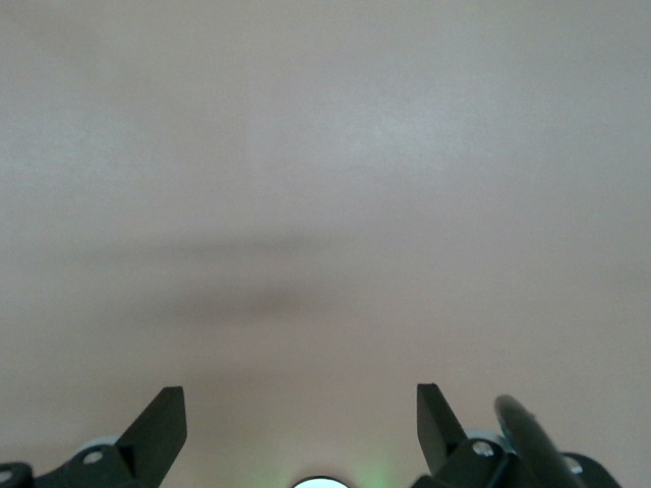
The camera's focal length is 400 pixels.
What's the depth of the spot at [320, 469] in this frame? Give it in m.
0.723 m
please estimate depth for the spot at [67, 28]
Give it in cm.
59.2 cm
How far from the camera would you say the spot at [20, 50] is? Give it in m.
0.597 m
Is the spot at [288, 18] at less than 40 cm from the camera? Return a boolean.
false
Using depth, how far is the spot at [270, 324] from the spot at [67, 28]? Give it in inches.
21.9 in
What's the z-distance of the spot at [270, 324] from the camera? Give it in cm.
67.4 cm
